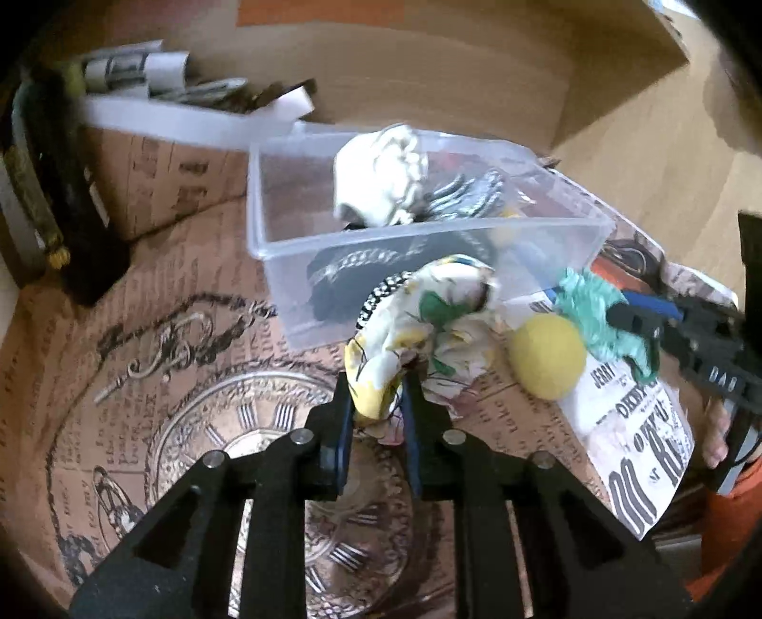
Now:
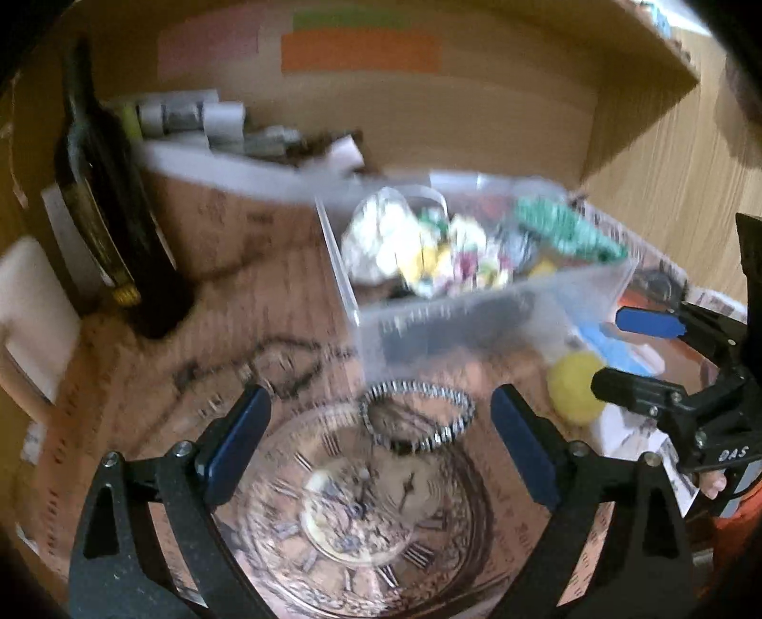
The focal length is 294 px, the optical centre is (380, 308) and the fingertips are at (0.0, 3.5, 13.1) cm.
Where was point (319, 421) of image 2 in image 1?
[236, 388]
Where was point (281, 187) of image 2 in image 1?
[216, 133]
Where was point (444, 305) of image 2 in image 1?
[382, 246]
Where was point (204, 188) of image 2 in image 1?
[137, 137]
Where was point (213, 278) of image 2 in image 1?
[148, 236]
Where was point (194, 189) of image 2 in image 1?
[127, 140]
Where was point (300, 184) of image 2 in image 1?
[237, 128]
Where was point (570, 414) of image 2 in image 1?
[537, 387]
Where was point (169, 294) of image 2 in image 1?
[105, 256]
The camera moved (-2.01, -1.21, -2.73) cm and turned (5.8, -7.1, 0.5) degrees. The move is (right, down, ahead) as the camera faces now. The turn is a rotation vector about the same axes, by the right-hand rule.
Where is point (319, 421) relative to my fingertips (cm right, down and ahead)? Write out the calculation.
Same point in image 1: (236, 388)
Lens distortion: too large to triangulate
Depth by eye ≈ 16.3 cm
Right of the camera ≈ -3.6 cm
Down from the camera ≈ 6.7 cm
From the fingertips = (right, down, depth) − fingertips = (-3.6, 6.7, 16.3) − (0.0, 3.5, 13.1) = (-3.6, 3.2, 3.2) cm
Between the fingers? no
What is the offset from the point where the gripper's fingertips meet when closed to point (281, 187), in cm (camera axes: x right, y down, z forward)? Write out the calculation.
Same point in image 1: (216, 133)
Lens distortion: too large to triangulate
Depth by eye ≈ 21.5 cm
Right of the camera ≈ -8.1 cm
Down from the camera ≈ -9.8 cm
From the fingertips = (right, down, depth) − fingertips = (-8.1, -9.8, 21.5) − (0.0, 3.5, 13.1) = (-8.1, -13.3, 8.4) cm
Between the fingers? no
